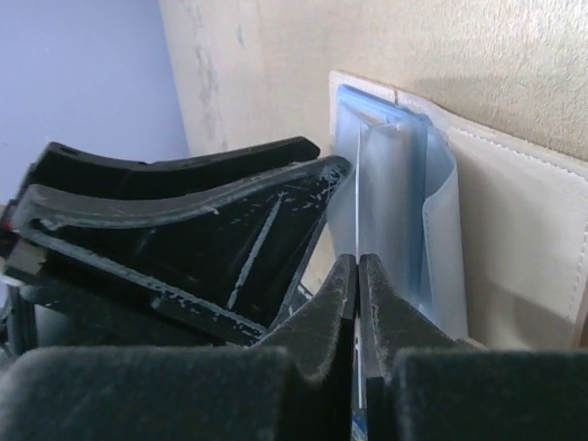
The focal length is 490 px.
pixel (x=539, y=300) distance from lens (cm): 13.7
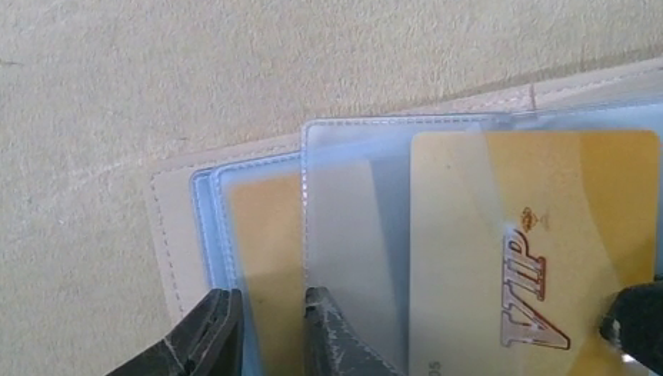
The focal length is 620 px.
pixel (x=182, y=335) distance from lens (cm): 10.6
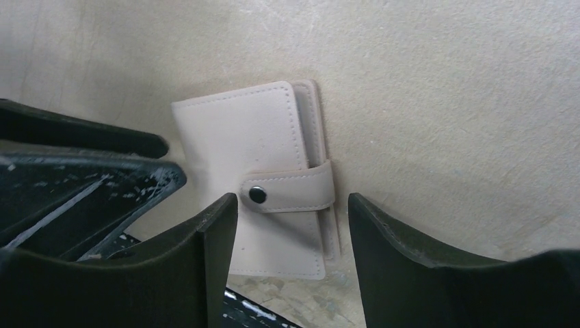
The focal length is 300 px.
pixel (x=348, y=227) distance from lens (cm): 16.5
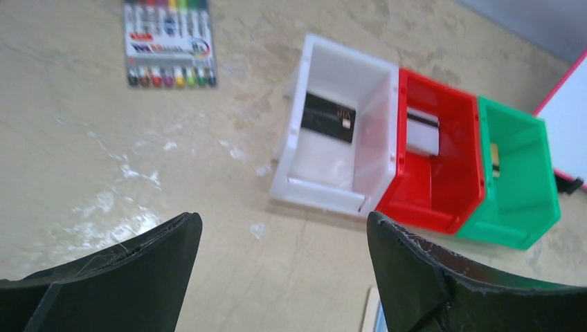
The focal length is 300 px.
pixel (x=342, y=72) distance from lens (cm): 36.5
